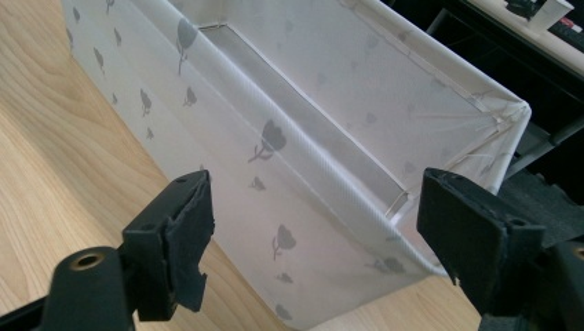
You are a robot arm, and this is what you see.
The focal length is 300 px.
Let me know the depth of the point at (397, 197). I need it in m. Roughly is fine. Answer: ~0.44 metres
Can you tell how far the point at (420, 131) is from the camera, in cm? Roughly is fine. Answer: ~40 centimetres
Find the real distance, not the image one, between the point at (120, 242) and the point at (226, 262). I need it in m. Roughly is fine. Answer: ~0.10 metres
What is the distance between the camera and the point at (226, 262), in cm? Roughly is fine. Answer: ~31 centimetres
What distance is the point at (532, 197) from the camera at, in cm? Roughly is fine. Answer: ~179 centimetres
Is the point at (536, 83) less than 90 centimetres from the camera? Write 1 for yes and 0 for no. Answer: 0
